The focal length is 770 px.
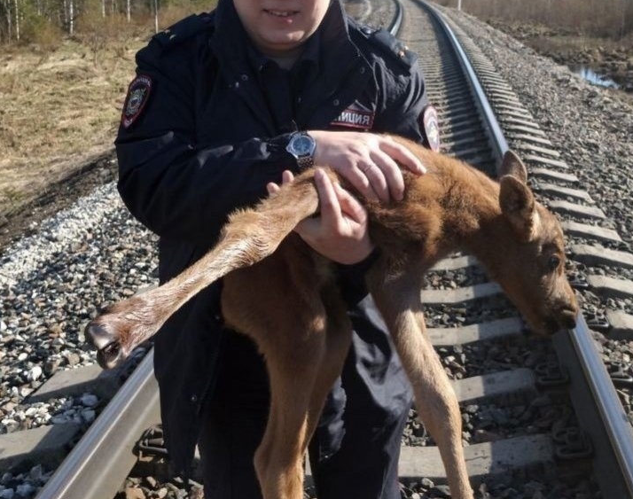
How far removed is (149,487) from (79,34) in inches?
1316

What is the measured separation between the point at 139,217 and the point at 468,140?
690 centimetres

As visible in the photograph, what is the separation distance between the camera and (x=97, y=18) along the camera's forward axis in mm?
34394

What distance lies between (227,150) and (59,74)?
21.0 metres

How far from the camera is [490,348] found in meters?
4.73

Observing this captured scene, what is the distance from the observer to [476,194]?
2.59 m

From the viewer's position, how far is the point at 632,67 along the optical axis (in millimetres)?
26882

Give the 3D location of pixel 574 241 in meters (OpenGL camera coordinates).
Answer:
(1.97, 0.07, -5.97)

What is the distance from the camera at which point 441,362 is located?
463 cm

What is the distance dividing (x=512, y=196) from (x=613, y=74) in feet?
85.3

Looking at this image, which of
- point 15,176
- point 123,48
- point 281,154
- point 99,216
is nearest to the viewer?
point 281,154

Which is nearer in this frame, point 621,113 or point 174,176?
point 174,176

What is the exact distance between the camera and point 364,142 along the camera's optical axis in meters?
2.23

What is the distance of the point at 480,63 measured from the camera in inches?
646

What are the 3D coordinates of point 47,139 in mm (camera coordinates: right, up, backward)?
(-5079, 2072, -14167)

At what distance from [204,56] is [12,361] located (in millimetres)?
2974

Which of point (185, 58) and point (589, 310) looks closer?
point (185, 58)

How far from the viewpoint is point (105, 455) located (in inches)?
135

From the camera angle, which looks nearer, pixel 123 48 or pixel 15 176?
pixel 15 176

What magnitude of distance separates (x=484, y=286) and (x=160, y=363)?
3.35 meters

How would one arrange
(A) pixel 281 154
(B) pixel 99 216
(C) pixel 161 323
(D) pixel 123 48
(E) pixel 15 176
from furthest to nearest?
(D) pixel 123 48 > (E) pixel 15 176 > (B) pixel 99 216 > (A) pixel 281 154 > (C) pixel 161 323

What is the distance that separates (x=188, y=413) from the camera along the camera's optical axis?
2419 mm

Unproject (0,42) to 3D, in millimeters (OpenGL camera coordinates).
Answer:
(-12926, 8473, -30399)
